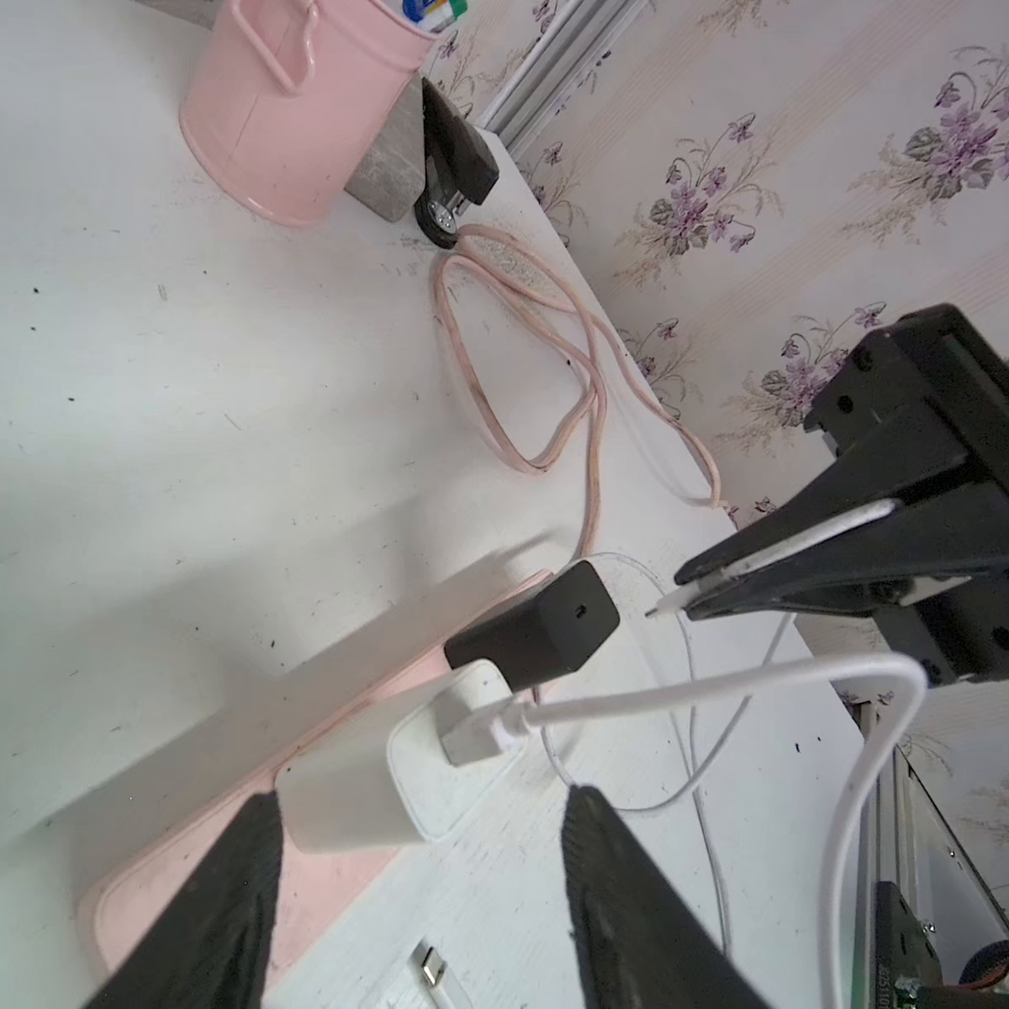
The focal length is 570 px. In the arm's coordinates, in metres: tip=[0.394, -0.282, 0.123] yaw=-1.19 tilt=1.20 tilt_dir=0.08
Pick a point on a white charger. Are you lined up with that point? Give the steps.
White charger: pixel (375, 785)
Where the gripper would land if it went straight down: (201, 870)
Gap right in the picture ≈ 0.011 m
Gap up in the picture ≈ 0.011 m
Picture right, in the arm's axes = (cos(yaw), sin(yaw)) = (cos(-1.19), sin(-1.19)) = (0.372, -0.928)
Picture up, in the arm's axes = (-sin(yaw), cos(yaw)) = (0.928, 0.372)
Move = gap right × picture right + gap up × picture up = 0.011 × (0.372, -0.928) + 0.011 × (0.928, 0.372) = (0.014, -0.006) m
Goal = tip + move = (0.394, -0.282) + (0.014, -0.006) = (0.408, -0.288) m
Length of the move = √(0.014² + (-0.006)²) = 0.015 m
Lined up (within 0.02 m)? 0.015 < 0.02, so yes
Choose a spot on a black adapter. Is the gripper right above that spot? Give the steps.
Black adapter: pixel (530, 628)
Where the gripper would land if it went straight down: (201, 870)
Gap right in the picture ≈ 0.074 m
Gap up in the picture ≈ 0.065 m
Picture right, in the arm's axes = (cos(yaw), sin(yaw)) = (cos(-1.19), sin(-1.19)) = (0.372, -0.928)
Picture up, in the arm's axes = (-sin(yaw), cos(yaw)) = (0.928, 0.372)
Move = gap right × picture right + gap up × picture up = 0.074 × (0.372, -0.928) + 0.065 × (0.928, 0.372) = (0.088, -0.044) m
Goal = tip + move = (0.394, -0.282) + (0.088, -0.044) = (0.482, -0.326) m
Length of the move = √(0.088² + (-0.044)²) = 0.098 m
Lined up (within 0.02 m)? 0.098 ≥ 0.02, so no
